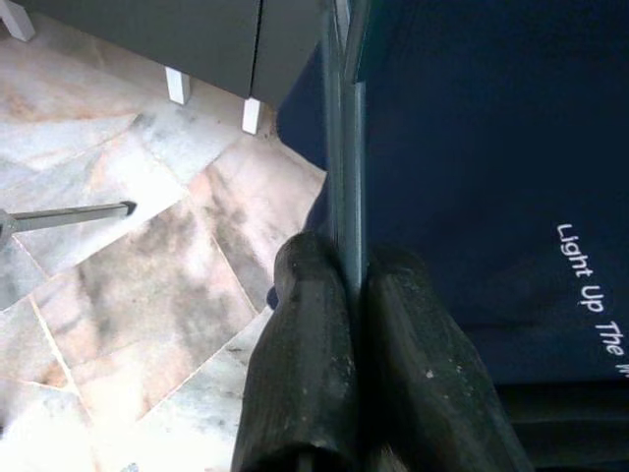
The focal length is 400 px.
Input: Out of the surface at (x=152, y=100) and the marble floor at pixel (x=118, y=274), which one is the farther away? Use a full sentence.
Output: Seen from the camera, of the surface at (x=152, y=100) and the marble floor at pixel (x=118, y=274) the further one is the surface at (x=152, y=100).
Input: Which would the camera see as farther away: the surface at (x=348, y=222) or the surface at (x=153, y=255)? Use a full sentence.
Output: Between the surface at (x=348, y=222) and the surface at (x=153, y=255), the object deeper in the scene is the surface at (x=153, y=255).
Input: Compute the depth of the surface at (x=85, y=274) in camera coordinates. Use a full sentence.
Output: The range from the camera to the surface at (x=85, y=274) is 0.771 metres.
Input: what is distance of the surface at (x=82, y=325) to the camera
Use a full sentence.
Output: The surface at (x=82, y=325) appears at a camera distance of 0.734 metres.
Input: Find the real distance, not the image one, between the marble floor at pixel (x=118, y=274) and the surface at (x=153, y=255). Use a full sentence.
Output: The straight-line distance between the marble floor at pixel (x=118, y=274) and the surface at (x=153, y=255) is 0.075 metres.
